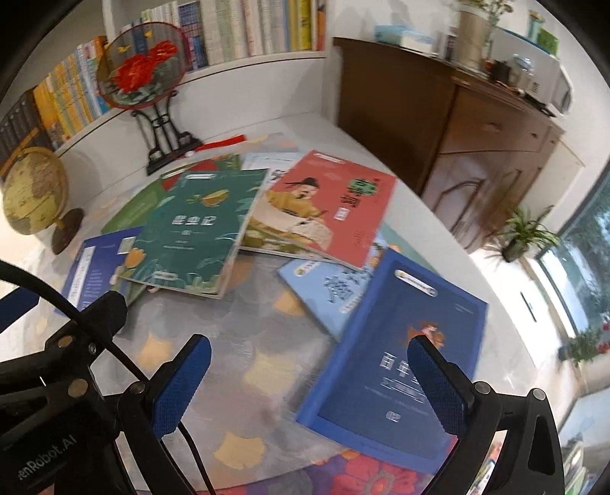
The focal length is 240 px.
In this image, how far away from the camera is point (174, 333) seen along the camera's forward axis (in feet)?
0.78

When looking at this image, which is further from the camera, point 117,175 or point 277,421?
point 117,175

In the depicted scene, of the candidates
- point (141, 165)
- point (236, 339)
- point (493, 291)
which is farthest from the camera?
point (141, 165)

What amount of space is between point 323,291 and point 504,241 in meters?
1.70

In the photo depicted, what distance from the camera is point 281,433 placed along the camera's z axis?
0.613 ft

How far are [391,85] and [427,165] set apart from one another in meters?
0.18

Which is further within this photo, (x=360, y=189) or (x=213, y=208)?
(x=360, y=189)

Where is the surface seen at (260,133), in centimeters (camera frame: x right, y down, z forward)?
(-11.0, -32.1, 47.8)

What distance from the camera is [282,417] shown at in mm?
196

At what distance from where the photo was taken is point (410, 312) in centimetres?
23.9

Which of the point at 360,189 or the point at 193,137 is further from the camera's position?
the point at 193,137

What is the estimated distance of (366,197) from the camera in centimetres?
33.2

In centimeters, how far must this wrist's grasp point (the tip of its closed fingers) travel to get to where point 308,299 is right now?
12.3

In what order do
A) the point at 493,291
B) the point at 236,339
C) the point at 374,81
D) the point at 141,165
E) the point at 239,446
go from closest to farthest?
the point at 239,446 < the point at 236,339 < the point at 493,291 < the point at 374,81 < the point at 141,165

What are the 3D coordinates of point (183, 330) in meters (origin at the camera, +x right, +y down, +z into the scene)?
(-0.144, 0.070, 0.241)

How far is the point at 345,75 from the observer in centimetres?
44.8

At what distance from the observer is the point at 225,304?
0.26 meters

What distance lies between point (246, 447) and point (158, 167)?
1.843 ft

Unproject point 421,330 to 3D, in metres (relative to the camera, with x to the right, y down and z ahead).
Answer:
(0.123, 0.065, 0.228)

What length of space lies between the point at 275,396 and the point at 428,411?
15.6 centimetres

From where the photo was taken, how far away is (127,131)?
35.5cm

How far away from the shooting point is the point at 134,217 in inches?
12.27

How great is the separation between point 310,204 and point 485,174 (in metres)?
0.55

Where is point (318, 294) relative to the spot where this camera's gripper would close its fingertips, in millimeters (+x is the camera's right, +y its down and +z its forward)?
(10, -10, 125)

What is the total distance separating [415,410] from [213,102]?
66.5 cm

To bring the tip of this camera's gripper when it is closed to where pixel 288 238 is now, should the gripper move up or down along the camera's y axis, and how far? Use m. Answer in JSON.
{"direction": "up", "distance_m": 0.073}

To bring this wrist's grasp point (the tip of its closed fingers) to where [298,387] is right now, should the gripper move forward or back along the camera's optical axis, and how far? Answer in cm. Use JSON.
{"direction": "forward", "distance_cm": 8.3}
